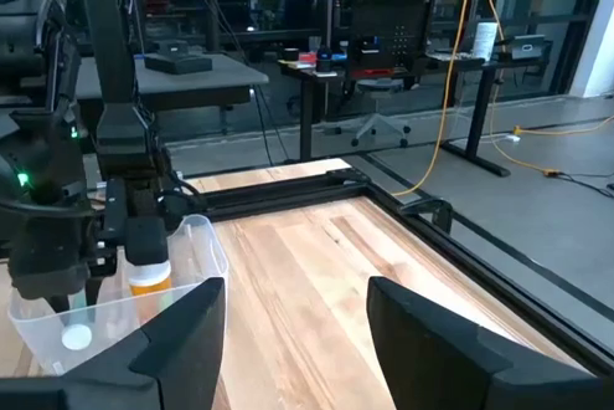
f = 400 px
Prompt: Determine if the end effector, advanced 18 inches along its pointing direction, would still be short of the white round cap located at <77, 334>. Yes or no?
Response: No.

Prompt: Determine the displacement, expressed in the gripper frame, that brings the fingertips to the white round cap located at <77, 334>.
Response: Go 17.3 centimeters to the left, 15.5 centimeters down and 19.3 centimeters forward.

